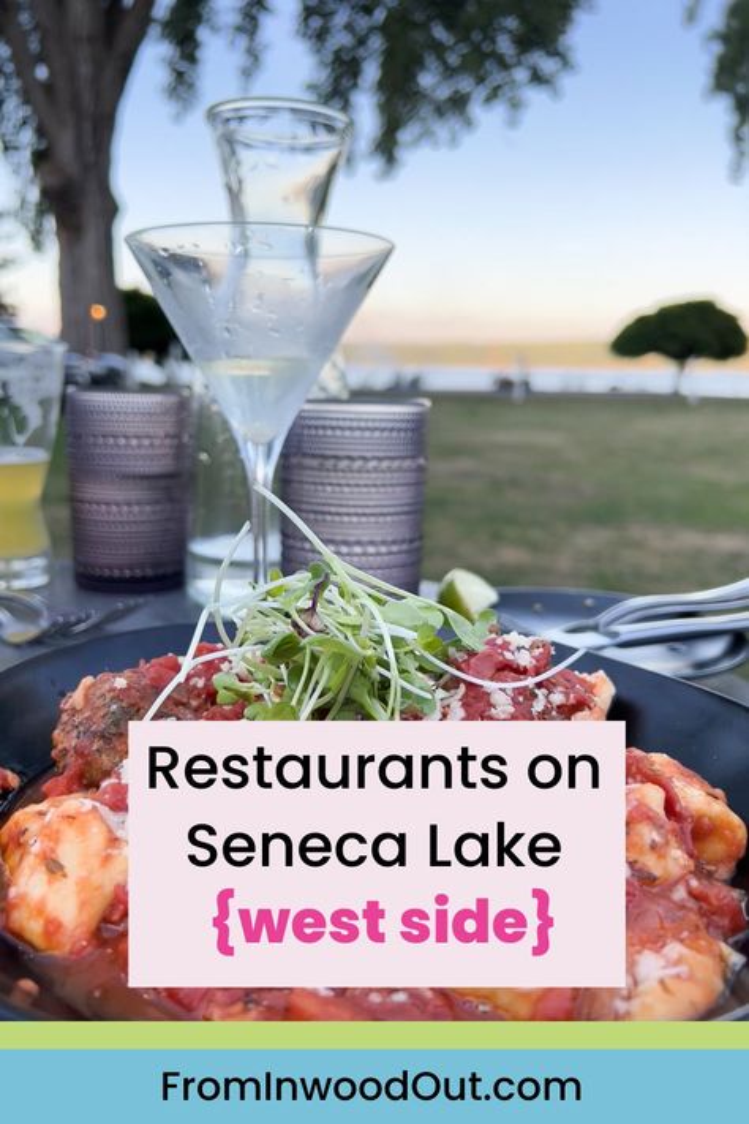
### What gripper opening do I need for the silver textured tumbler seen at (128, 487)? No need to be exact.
The silver textured tumbler seen at (128, 487): about 6 cm.

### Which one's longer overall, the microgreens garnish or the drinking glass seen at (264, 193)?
The drinking glass is larger.

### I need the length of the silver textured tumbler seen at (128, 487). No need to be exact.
Somewhere around 9 cm.

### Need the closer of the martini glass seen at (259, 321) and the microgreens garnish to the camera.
The microgreens garnish is the nearer one.

